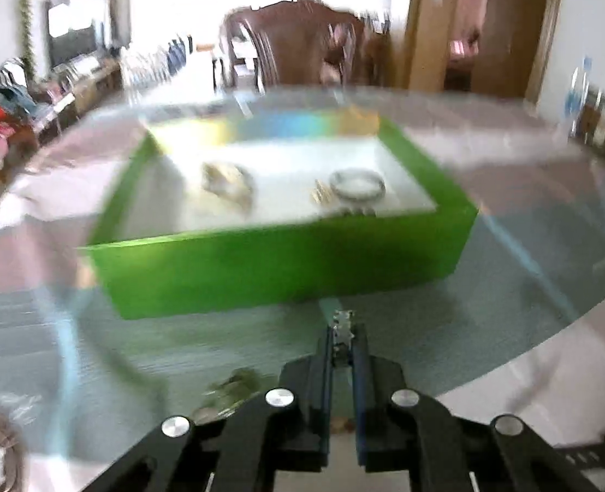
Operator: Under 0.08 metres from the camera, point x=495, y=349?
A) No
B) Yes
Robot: A
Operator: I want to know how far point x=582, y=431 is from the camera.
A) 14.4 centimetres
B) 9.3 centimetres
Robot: A
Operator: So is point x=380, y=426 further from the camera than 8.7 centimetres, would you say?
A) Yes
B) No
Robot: B
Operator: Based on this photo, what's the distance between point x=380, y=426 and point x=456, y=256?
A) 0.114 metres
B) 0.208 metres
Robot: B
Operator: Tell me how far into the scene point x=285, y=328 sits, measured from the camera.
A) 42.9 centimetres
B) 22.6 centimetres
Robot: B
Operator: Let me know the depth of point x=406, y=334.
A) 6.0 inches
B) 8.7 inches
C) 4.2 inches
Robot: B
